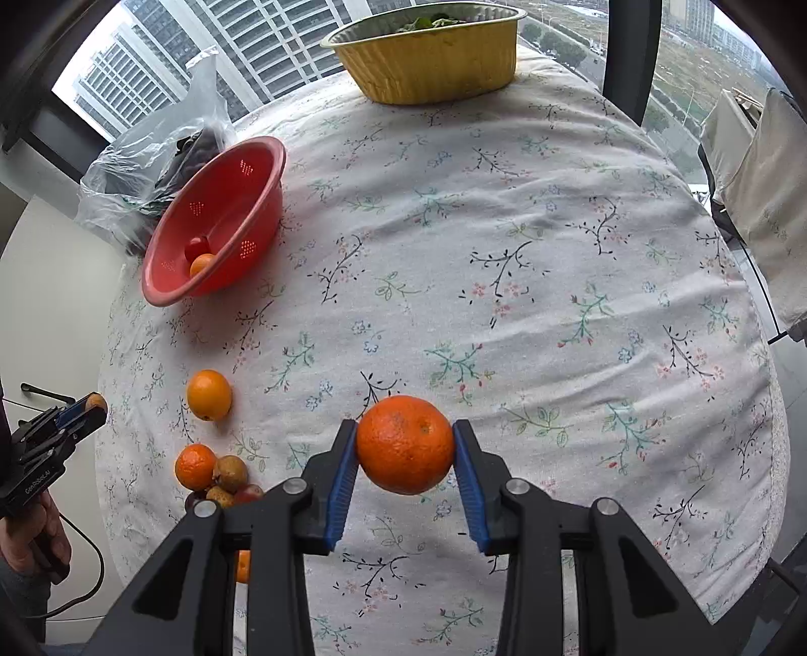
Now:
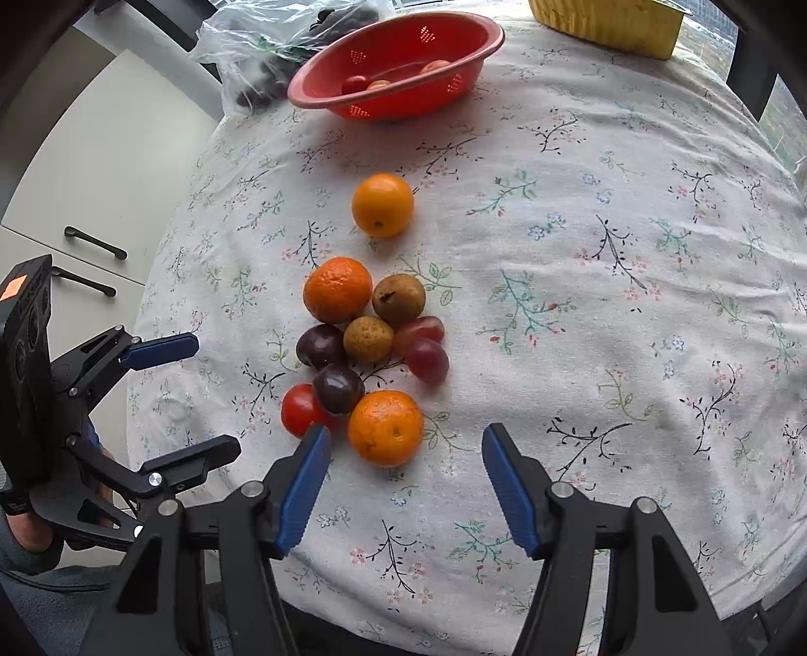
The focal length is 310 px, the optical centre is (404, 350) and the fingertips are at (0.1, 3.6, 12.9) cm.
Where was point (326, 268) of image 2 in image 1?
[183, 456]
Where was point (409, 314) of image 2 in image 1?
[235, 486]
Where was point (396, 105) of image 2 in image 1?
[213, 283]
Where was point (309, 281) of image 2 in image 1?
[176, 467]
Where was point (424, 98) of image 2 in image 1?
[230, 270]
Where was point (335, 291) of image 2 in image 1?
[189, 476]
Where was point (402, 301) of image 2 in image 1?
[226, 480]
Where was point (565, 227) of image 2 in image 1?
[331, 394]
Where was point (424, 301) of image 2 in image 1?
[246, 472]
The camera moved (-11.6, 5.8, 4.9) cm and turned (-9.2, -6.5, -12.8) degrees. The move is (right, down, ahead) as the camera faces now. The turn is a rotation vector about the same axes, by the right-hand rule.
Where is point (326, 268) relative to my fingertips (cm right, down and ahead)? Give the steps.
In image 1: (183, 456)
Lens distortion: too large to triangulate
Depth ≈ 15.6 cm
Right of the camera ≈ -4.1 cm
Down from the camera ≈ -4.3 cm
Offset = (right, down, depth) − fingertips = (-4.1, -4.3, 15.6) − (0.1, 3.6, 12.9) = (-4.2, -7.9, 2.7) cm
Between the fingers? no
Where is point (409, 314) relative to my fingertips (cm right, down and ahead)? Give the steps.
In image 1: (235, 486)
Lens distortion: too large to triangulate
Depth ≈ 15.6 cm
Right of the camera = (x − centre x) × depth / focal length = (409 − 404) × 15.6 / 310 = 0.3 cm
Down from the camera = (y − centre y) × depth / focal length = (314 − 350) × 15.6 / 310 = -1.8 cm
Offset = (right, down, depth) − fingertips = (0.3, -1.8, 15.6) − (0.1, 3.6, 12.9) = (0.2, -5.4, 2.7) cm
Between the fingers? no
